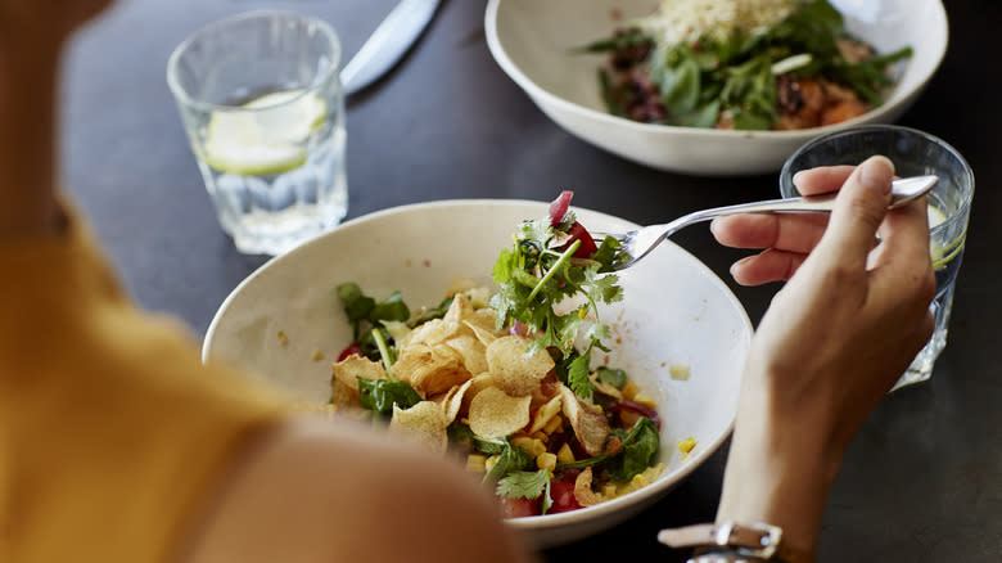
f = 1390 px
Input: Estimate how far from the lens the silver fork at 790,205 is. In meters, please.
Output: About 0.553 meters
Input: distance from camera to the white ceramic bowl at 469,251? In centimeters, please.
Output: About 66.7 centimeters
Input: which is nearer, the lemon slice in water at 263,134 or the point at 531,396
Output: The point at 531,396
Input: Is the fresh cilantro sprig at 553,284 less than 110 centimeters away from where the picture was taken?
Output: Yes
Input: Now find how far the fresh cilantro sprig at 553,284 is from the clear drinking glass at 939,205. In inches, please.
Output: About 7.3 inches
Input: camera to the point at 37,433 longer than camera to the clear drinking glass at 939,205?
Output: No
